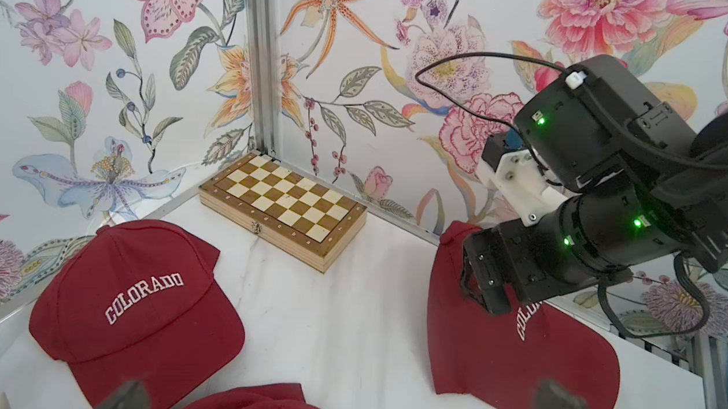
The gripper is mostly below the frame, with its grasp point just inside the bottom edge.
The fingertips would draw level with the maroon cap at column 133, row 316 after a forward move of 239 mm.
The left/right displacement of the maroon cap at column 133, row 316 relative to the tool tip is 216 mm left.
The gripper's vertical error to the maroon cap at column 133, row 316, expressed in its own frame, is 209 mm down.
